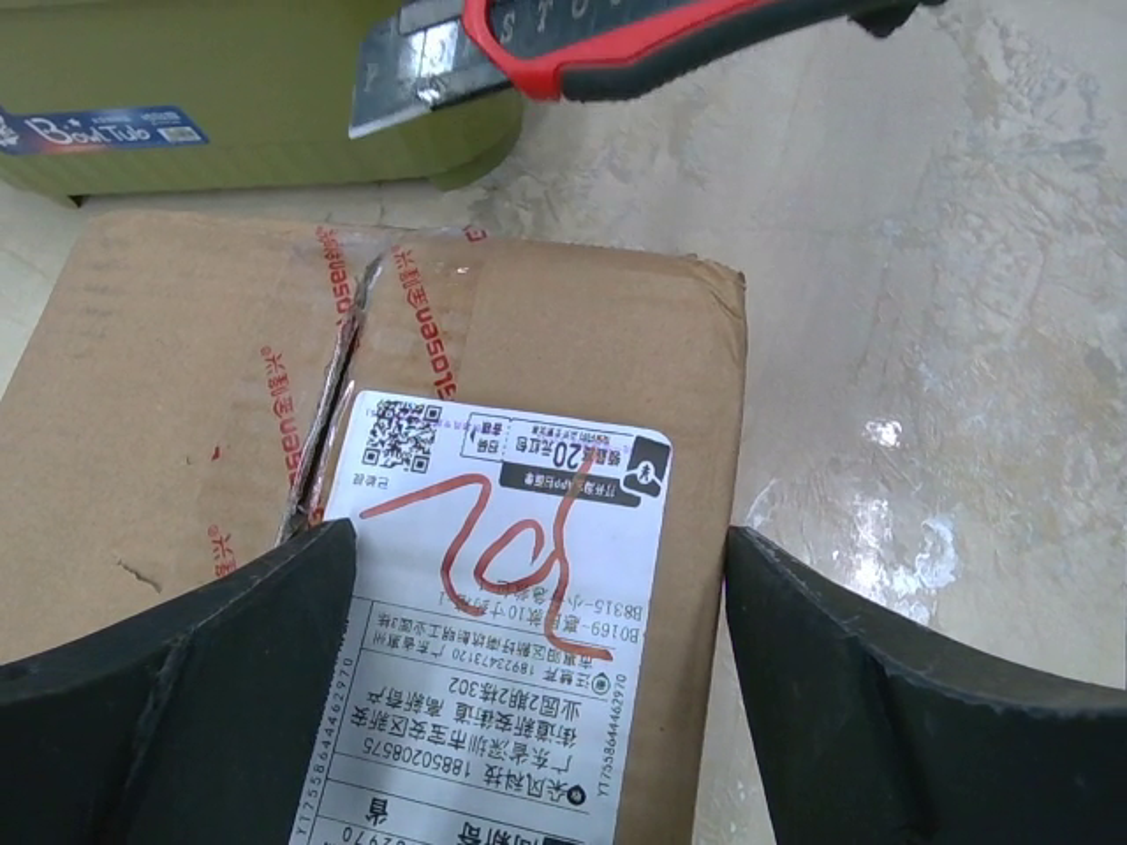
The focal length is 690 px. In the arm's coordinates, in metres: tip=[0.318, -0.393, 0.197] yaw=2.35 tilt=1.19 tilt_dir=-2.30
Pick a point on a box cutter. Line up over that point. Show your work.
Box cutter: at (441, 53)
Spot straight below the gripper: (536, 541)
Gap right in the picture ≈ -0.010 m
Gap up in the picture ≈ 0.083 m
Picture right, in the arm's axes = (cos(yaw), sin(yaw)) = (cos(2.35), sin(2.35)) = (-0.703, 0.711)
Picture up, in the arm's axes = (-sin(yaw), cos(yaw)) = (-0.711, -0.703)
Move = gap right × picture right + gap up × picture up = -0.010 × (-0.703, 0.711) + 0.083 × (-0.711, -0.703) = (-0.052, -0.065) m
New position = tip + move = (0.318, -0.393) + (-0.052, -0.065) = (0.266, -0.458) m
Distance to move = √((-0.052)² + (-0.065)²) = 0.083 m
Lined up before the move (within 0.02 m)? 0.083 ≥ 0.02, so no
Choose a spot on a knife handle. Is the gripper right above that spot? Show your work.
Knife handle: at (631, 60)
Spot straight below the gripper: (536, 541)
Gap right in the picture ≈ 0.025 m
Gap up in the picture ≈ 0.077 m
Picture right, in the arm's axes = (cos(yaw), sin(yaw)) = (cos(2.35), sin(2.35)) = (-0.703, 0.711)
Picture up, in the arm's axes = (-sin(yaw), cos(yaw)) = (-0.711, -0.703)
Move = gap right × picture right + gap up × picture up = 0.025 × (-0.703, 0.711) + 0.077 × (-0.711, -0.703) = (-0.072, -0.036) m
New position = tip + move = (0.318, -0.393) + (-0.072, -0.036) = (0.246, -0.429) m
Distance to move = √((-0.072)² + (-0.036)²) = 0.080 m
Lined up (within 0.02 m)? 0.080 ≥ 0.02, so no
